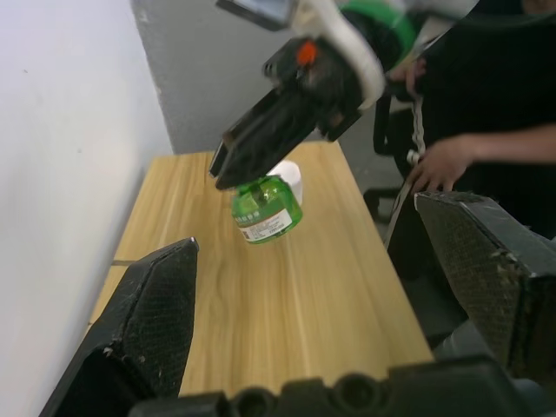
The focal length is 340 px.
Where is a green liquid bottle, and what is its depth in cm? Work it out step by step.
Position in the image: (265, 210)
Edges: (237, 223), (293, 194)
Size in the image = √((293 - 237)² + (223 - 194)²) = 63 px
Real size ≈ 4.1 cm
Distance from the camera = focal length · real size / size in the image = 340 · 4.1 / 63 = 22.1 cm
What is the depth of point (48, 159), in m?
0.320
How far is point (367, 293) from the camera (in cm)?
32.7
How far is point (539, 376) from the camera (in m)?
0.064
